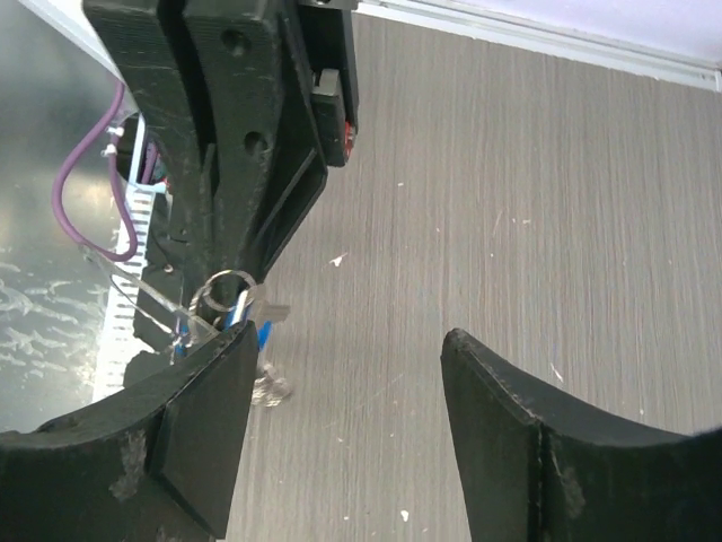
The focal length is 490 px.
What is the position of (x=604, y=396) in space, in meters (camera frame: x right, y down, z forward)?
(0.294, 0.152, 0.588)

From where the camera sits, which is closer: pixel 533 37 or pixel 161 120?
pixel 161 120

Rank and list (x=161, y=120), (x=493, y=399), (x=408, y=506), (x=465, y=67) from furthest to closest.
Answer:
1. (x=465, y=67)
2. (x=408, y=506)
3. (x=161, y=120)
4. (x=493, y=399)

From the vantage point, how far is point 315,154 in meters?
0.19

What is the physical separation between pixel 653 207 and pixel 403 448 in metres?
0.47

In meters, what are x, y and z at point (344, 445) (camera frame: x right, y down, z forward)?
(-0.017, 0.183, 0.510)

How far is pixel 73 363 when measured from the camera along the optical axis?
46.5cm

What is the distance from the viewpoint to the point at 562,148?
64.3 cm

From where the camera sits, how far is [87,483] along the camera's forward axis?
0.181ft

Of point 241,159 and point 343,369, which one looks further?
point 343,369

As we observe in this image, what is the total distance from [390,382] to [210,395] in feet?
1.47

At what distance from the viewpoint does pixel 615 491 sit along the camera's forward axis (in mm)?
54

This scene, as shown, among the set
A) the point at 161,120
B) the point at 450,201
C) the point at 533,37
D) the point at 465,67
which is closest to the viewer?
the point at 161,120

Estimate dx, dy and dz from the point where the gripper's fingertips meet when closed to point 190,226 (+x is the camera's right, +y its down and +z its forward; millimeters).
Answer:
(-55, -35, 20)

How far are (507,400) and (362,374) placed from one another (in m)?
0.45

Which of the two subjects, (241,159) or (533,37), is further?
(533,37)

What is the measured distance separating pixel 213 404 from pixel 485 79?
2.067 ft

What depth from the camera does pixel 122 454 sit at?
6.4cm

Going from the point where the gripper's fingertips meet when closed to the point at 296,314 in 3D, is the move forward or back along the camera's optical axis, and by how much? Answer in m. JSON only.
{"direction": "forward", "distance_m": 0.375}

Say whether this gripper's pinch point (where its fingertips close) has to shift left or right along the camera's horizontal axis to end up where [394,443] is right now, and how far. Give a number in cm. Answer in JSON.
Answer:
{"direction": "right", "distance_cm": 4.0}

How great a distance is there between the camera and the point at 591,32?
72.4cm

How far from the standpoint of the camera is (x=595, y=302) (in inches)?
23.98

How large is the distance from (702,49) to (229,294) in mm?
885

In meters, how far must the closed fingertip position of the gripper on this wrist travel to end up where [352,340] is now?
0.39

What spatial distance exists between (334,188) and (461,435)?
46.6 cm

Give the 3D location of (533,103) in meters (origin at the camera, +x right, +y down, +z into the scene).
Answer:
(0.227, -0.221, 0.646)

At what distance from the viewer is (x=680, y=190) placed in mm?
674
